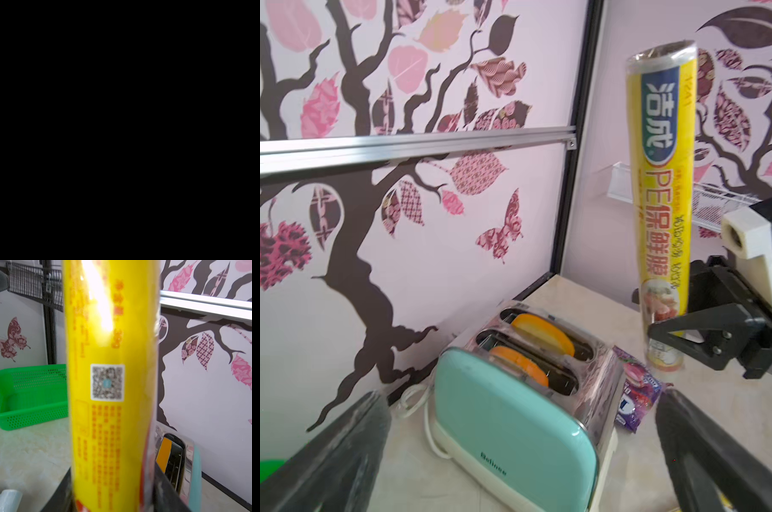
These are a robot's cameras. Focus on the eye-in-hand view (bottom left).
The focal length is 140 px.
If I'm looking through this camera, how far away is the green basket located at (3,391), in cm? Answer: ~51.0 centimetres.
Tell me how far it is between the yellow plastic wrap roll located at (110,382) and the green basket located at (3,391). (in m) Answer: ~0.663 metres.
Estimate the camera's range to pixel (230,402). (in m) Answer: ~0.401 metres.
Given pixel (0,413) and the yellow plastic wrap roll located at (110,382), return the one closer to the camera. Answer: The yellow plastic wrap roll located at (110,382).
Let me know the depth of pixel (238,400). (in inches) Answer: ~15.4 inches.
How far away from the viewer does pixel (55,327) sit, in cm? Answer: ~69.3 centimetres.
